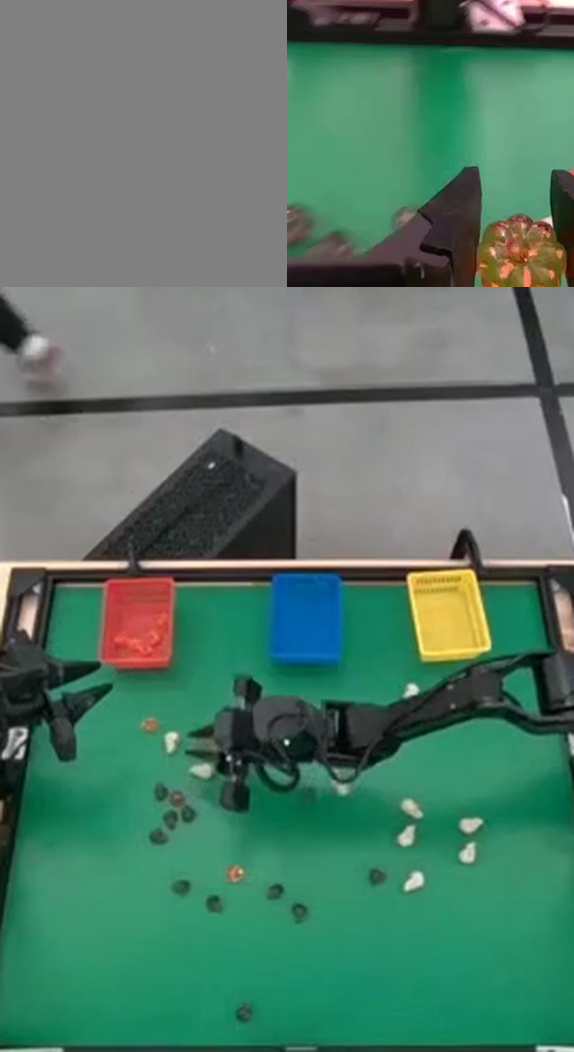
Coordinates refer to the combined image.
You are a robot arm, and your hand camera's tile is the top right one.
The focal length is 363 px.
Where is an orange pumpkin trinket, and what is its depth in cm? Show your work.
Position in the image: (520, 260)
Endpoints: (479, 262), (565, 262)
Size in pixels = 565 - 479 = 86 px
Physical size ~ 1.9 cm
Depth = focal length * physical size / size in pixels = 363 * 1.9 / 86 = 8.0 cm
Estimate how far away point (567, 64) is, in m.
0.369
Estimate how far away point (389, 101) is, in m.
0.304
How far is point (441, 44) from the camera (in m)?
0.373
